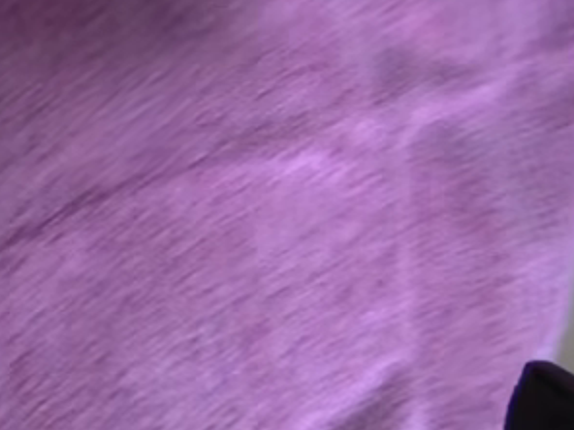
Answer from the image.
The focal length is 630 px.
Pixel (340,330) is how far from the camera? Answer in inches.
8.1
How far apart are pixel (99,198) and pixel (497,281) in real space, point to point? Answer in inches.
7.0
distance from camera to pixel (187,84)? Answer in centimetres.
14.8
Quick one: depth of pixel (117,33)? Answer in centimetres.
13.4
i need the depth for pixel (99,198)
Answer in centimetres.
13.9
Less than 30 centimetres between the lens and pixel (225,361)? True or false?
True.
